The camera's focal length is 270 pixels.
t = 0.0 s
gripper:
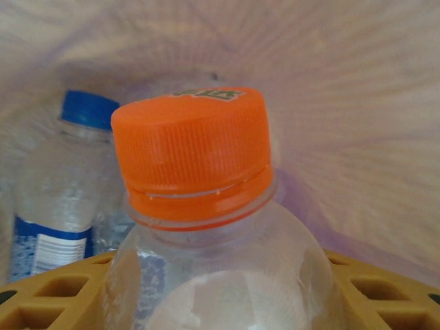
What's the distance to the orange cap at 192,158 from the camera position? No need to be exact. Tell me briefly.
Estimated at 6 cm.
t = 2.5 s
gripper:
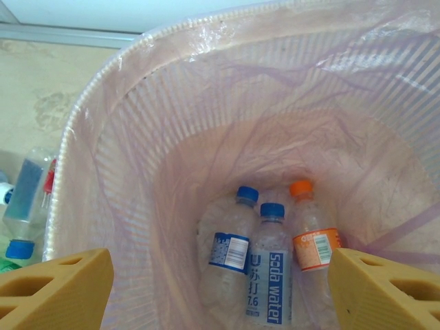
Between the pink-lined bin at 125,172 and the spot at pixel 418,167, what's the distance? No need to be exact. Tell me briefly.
My estimate is 22 cm.
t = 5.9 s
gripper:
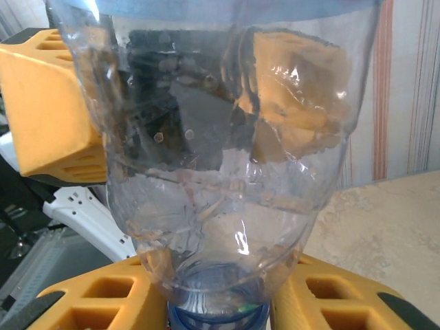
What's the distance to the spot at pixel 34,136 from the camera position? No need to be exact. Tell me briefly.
The depth is 7 cm.
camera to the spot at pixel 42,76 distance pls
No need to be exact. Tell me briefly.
Roughly 6 cm from the viewpoint.
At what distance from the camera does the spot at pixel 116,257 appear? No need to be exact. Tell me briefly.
Estimated at 43 cm.
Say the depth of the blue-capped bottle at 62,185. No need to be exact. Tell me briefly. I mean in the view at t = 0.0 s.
It's 14 cm away.
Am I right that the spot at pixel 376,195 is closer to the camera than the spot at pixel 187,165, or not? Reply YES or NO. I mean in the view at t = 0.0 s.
NO
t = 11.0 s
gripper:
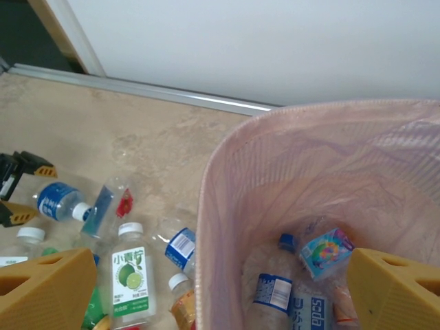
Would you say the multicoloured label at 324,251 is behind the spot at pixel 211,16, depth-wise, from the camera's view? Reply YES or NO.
NO
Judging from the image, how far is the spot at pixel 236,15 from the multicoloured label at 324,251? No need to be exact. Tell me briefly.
Just about 46 cm.
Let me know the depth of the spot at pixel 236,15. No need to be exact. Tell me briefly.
Depth: 53 cm.
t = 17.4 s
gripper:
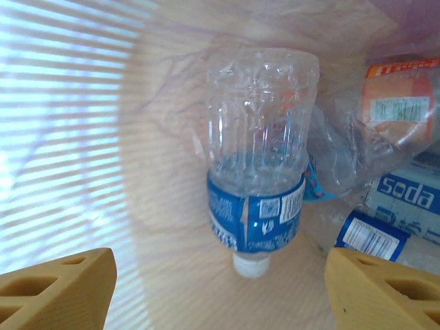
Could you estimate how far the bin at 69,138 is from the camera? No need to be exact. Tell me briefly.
Maybe 12 cm.
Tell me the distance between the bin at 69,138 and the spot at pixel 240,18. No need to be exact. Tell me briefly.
Around 10 cm.
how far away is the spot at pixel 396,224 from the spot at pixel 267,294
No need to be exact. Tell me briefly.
Straight line: 12 cm.
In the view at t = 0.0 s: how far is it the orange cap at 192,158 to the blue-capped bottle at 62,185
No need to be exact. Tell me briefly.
I'd say 11 cm.
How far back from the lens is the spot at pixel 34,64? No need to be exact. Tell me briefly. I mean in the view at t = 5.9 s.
Looks like 6 cm.
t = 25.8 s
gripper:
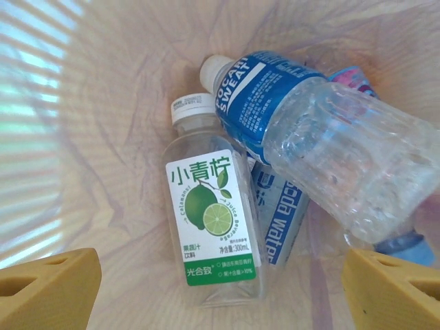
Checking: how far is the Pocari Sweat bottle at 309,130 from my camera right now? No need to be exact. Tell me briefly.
I'd estimate 14 cm.
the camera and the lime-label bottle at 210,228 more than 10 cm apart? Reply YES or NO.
YES
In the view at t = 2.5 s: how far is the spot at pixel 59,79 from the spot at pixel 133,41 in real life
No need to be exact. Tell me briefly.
The distance is about 47 cm.
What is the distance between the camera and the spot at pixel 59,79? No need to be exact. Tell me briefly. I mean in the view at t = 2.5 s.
52 cm.
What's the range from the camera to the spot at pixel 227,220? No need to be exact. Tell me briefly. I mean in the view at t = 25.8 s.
Maybe 19 cm.
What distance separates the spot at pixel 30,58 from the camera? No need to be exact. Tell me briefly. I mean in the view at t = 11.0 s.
Estimated at 84 cm.
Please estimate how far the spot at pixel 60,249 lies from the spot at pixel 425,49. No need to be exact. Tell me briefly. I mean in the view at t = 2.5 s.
Roughly 22 cm in a straight line.
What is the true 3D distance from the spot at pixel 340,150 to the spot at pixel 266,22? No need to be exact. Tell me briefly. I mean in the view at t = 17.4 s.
roughly 10 cm
